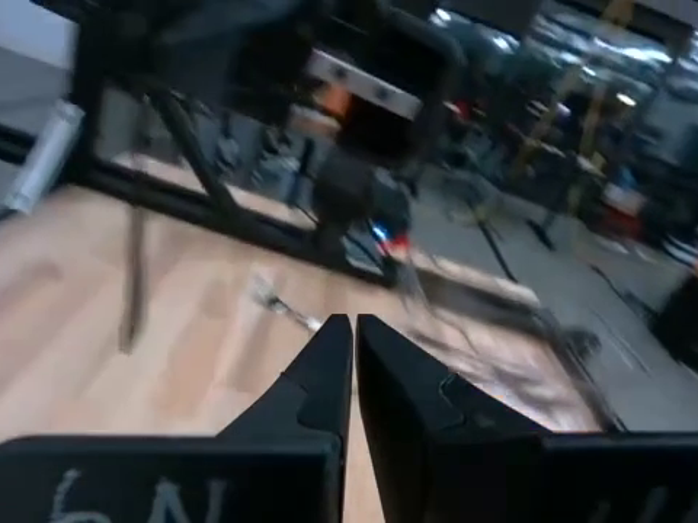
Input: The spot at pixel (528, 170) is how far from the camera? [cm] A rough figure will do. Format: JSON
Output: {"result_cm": 448}
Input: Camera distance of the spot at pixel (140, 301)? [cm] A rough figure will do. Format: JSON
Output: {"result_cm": 47}
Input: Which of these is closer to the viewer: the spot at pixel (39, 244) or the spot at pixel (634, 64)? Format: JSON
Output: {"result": "spot at pixel (39, 244)"}
